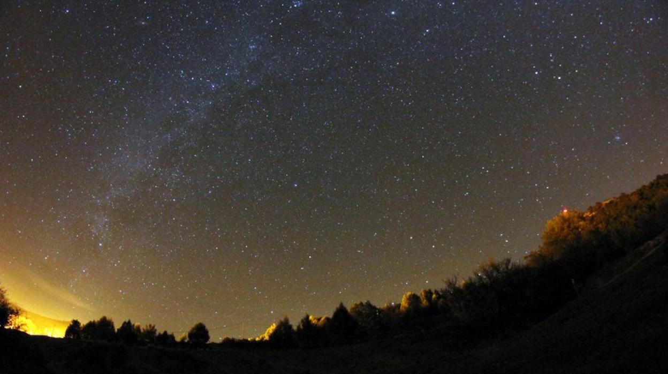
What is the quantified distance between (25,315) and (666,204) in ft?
226

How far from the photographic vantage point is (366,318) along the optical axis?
151 ft

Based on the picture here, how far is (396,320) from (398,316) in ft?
2.55

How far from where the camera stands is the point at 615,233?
34.5 m

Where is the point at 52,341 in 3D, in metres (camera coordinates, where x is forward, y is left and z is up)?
(27.33, 19.58, -10.73)

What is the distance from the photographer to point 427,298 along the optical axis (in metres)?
47.2

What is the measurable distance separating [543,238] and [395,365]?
3415 cm

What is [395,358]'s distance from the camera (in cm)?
2866

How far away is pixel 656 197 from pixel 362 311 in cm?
3259

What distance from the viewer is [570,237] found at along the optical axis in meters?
44.5

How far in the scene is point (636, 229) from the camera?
33000mm

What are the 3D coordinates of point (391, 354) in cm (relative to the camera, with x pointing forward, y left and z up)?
(2961, -429, -1263)

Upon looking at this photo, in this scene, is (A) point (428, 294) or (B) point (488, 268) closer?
(B) point (488, 268)

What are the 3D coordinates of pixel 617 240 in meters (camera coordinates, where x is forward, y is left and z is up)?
(33.19, -23.95, -4.54)

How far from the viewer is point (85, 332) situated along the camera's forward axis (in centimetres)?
4431

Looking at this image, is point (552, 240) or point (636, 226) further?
point (552, 240)

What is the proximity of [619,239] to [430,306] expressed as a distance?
64.4 ft

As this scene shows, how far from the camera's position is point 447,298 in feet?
119

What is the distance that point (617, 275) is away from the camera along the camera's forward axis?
26375mm

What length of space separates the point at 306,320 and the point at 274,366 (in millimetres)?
14110
